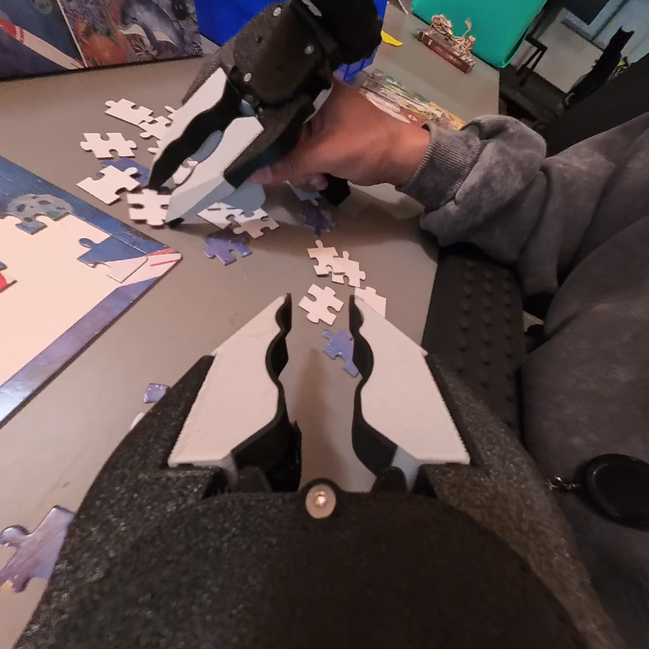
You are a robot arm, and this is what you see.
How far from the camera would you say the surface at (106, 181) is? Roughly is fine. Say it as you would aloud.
twenty-one centimetres
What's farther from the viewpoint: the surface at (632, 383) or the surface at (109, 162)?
the surface at (109, 162)
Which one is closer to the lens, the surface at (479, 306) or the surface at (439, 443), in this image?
the surface at (439, 443)
